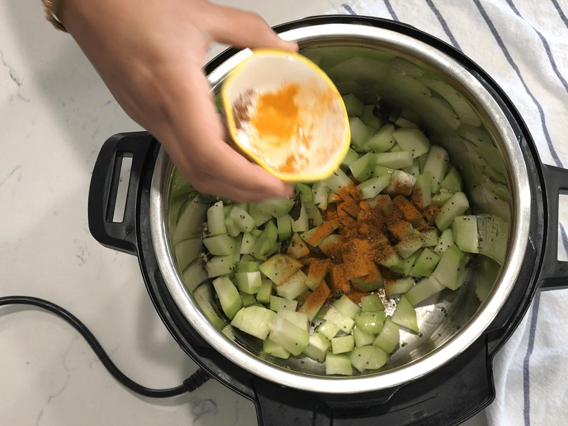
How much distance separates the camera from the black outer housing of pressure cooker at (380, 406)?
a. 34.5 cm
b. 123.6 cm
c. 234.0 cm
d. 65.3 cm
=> a
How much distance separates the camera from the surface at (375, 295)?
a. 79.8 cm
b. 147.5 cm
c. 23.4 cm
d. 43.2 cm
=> d
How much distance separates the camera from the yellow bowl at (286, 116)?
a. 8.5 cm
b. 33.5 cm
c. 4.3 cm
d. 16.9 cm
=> b
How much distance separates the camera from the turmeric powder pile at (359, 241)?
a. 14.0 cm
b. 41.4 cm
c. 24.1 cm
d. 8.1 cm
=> b
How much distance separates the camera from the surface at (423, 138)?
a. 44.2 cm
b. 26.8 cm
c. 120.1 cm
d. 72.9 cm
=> a
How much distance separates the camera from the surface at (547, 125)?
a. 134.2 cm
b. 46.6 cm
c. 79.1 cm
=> b
